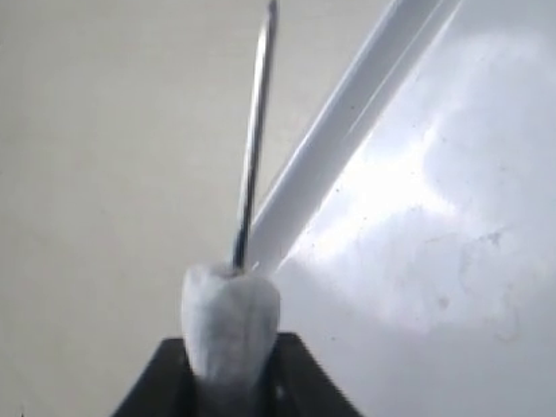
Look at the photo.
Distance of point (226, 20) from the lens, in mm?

Depth: 307 mm.

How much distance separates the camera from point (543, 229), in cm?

18.8 cm.

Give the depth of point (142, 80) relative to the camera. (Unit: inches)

About 14.4 in from the camera.

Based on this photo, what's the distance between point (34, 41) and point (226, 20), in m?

Somewhere around 0.257 m.

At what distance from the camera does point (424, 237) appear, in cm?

Its depth is about 21.7 cm.

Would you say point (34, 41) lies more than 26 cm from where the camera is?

yes

